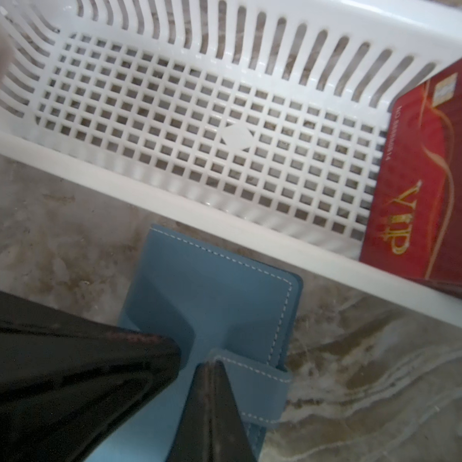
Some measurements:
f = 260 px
### wrist cam: the white basket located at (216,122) above or below the jaws' center line, how far
Use a full sentence.
The TCP, moving up or down in the tool frame to center on the white basket, needs to go 7.3 cm up.

### How far does the white basket sit to either side of the jaws? Use a full sentence.
The off-center distance of the white basket from the gripper centerline is 0.6 cm right.

